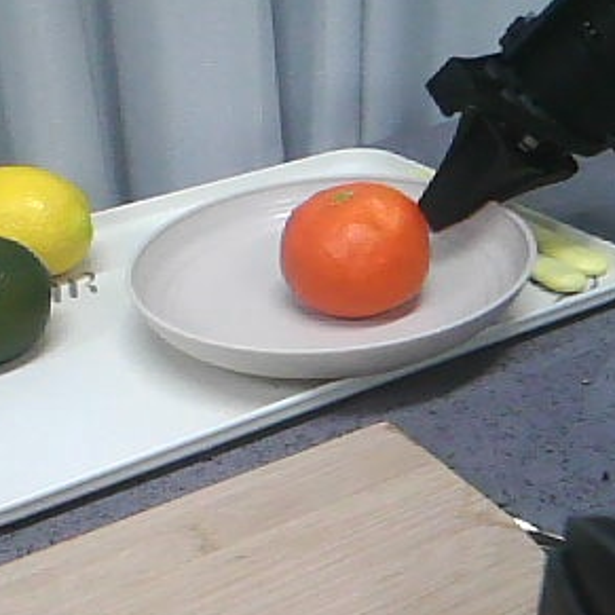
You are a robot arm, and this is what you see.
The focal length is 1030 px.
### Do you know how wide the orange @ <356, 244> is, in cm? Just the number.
7.1

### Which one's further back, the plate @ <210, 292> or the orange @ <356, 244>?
plate

